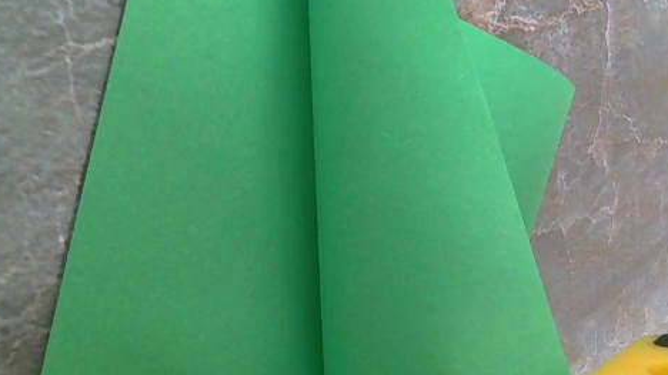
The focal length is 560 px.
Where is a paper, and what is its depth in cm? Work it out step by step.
Pixel: (186, 341)
Edges: (80, 206), (547, 311)
Apparent size = sqrt((547 - 80)^2 + (311 - 206)^2) = 479 px
Real size ≈ 6.9 cm
Depth = focal length * real size / apparent size = 560 * 6.9 / 479 = 8.1 cm
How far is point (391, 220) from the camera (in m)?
0.085
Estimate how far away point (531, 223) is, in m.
0.142
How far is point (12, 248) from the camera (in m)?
0.068
